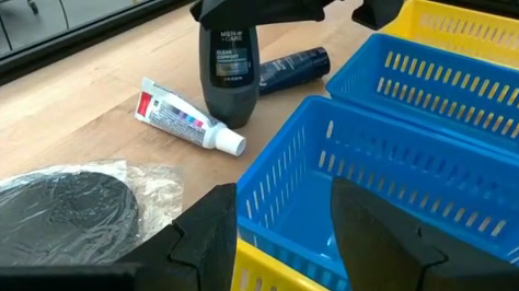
**I need the width of the white tube @ (188,119). Measure in cm. Return JSON.**
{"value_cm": 2.7}

**Give an estimate of the distance between the navy bottle @ (292,67) and the upright dark grey bottle @ (228,70). Measure in cm. Return JSON.**
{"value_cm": 9.4}

**Please report the distance between the lens and the upright dark grey bottle @ (228,70). Measure in cm. Return JSON.**
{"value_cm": 26.1}

**Which sits further from the lens, the white tube @ (188,119) or the navy bottle @ (292,67)? Return JSON.**
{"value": "navy bottle"}

